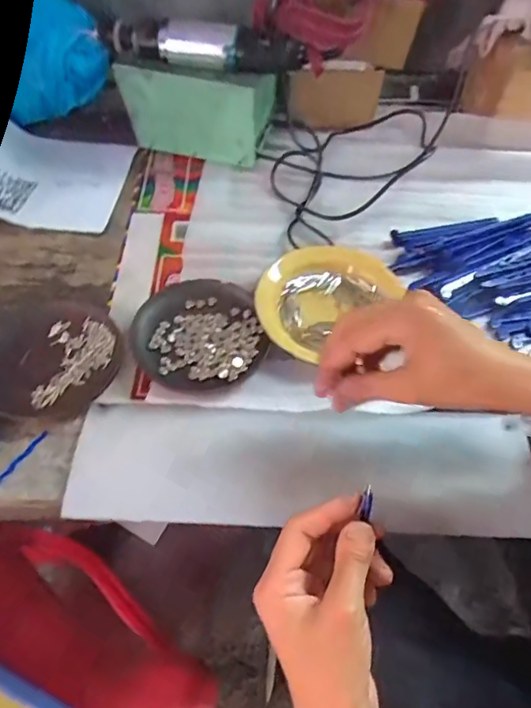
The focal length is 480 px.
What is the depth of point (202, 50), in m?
0.456
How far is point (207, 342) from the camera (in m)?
0.410
